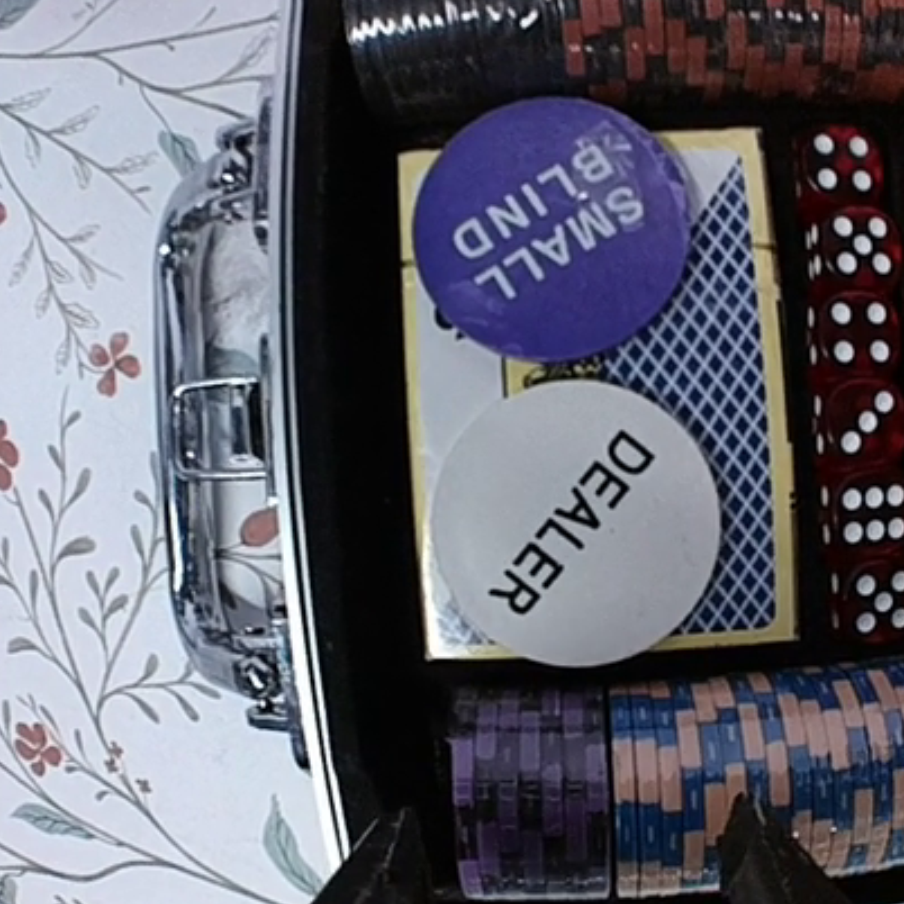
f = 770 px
> Distance, please: fingertips to the dice at (842, 165).
(A) 4.8in
(B) 9.0in
A
